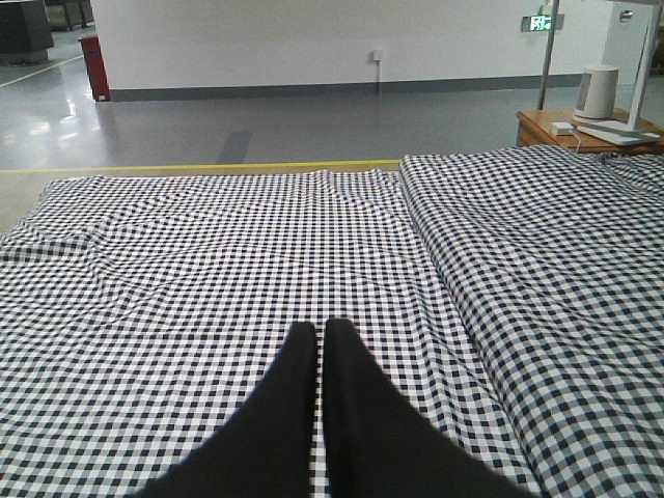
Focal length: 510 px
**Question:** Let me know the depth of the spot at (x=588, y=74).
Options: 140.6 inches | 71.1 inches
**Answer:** 71.1 inches

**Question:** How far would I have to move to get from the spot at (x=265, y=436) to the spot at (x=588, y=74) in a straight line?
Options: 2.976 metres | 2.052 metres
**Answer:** 2.052 metres

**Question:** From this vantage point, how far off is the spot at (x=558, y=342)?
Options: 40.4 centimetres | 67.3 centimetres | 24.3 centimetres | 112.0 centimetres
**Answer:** 67.3 centimetres

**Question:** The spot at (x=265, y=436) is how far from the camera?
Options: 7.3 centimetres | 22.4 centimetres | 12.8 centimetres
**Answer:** 7.3 centimetres

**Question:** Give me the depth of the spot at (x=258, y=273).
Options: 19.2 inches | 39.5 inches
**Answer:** 39.5 inches

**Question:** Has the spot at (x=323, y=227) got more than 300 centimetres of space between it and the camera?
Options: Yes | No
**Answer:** No

